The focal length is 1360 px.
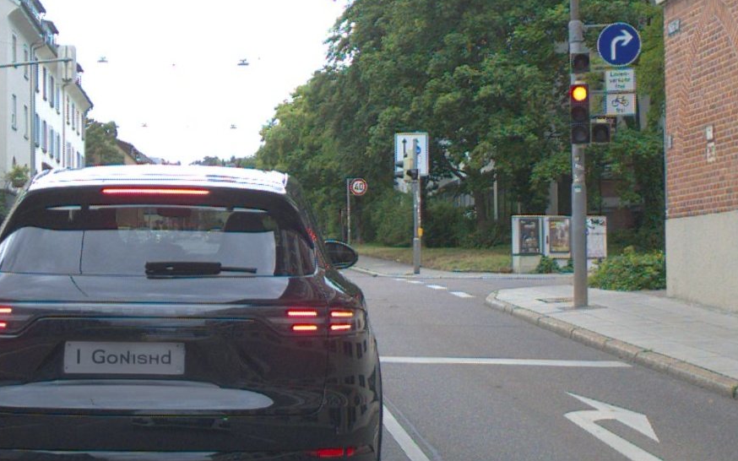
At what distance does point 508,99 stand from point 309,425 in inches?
1441

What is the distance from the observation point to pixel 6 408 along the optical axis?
5.16 metres

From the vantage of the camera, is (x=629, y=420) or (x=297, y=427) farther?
(x=629, y=420)

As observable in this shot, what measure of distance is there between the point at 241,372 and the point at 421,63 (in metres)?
39.0

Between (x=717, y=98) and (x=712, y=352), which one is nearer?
(x=712, y=352)

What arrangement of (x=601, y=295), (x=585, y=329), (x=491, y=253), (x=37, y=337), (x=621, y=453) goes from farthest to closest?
(x=491, y=253), (x=601, y=295), (x=585, y=329), (x=621, y=453), (x=37, y=337)

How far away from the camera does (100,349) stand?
5.20 meters

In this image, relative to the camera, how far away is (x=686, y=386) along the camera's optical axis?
40.6ft

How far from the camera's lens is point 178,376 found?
5.29 m

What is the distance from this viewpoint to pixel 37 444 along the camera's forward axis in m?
5.24

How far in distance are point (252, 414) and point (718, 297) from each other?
1415 centimetres

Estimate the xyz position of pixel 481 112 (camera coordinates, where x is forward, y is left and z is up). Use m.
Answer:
(42.12, -3.43, 3.44)

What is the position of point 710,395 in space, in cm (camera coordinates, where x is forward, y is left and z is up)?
(1179, -286, -132)

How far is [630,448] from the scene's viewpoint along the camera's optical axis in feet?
29.7

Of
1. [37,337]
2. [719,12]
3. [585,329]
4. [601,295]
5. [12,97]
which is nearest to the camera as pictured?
[37,337]

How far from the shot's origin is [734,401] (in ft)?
37.5

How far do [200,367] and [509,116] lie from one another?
121 feet

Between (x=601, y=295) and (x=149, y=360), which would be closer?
(x=149, y=360)

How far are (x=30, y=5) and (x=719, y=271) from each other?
65634 mm

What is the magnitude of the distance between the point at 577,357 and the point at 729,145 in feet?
16.0

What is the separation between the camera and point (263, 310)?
5.32 metres

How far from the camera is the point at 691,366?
12927mm

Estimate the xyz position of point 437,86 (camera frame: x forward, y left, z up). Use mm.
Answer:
(42192, -2086, 4235)
